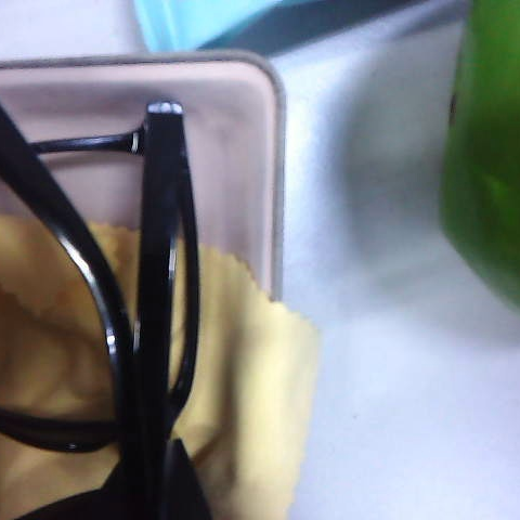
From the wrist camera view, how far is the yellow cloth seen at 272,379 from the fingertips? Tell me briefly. About 3.0 cm.
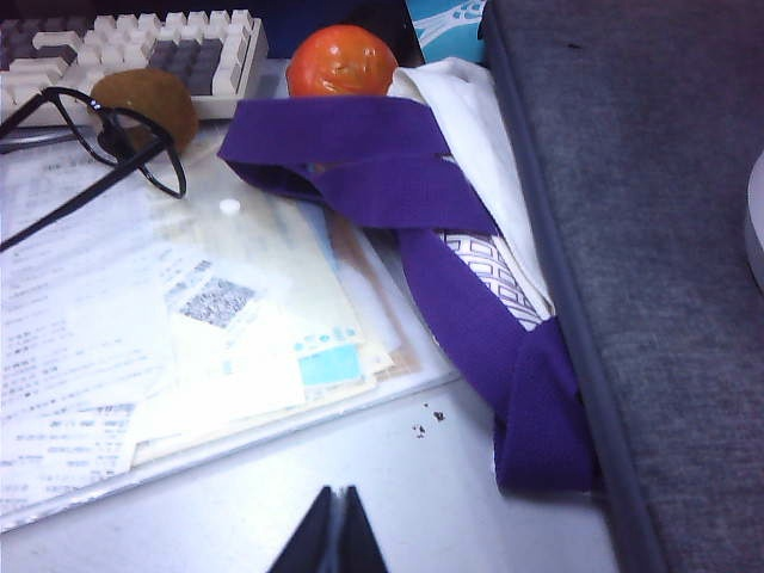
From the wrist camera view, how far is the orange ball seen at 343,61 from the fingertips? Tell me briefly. About 32.1 cm.
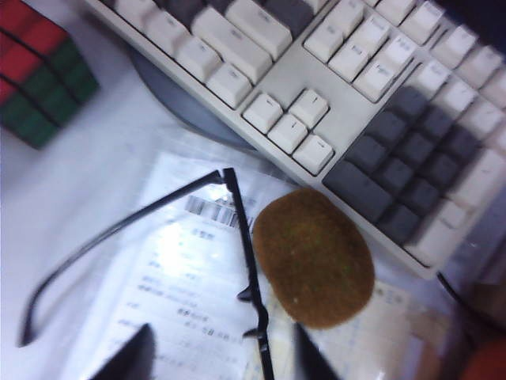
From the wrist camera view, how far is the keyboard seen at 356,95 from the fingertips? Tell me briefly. About 16.5 cm.
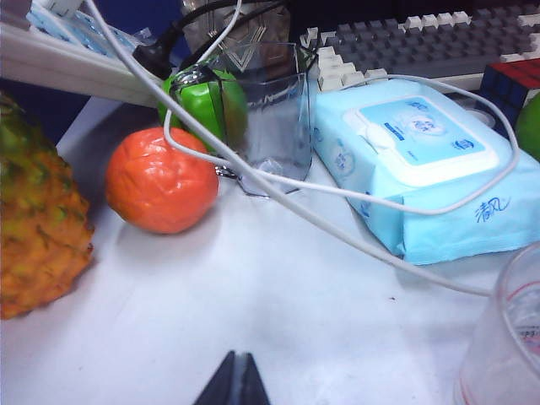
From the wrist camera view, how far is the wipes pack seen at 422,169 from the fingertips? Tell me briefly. About 21.0 cm.
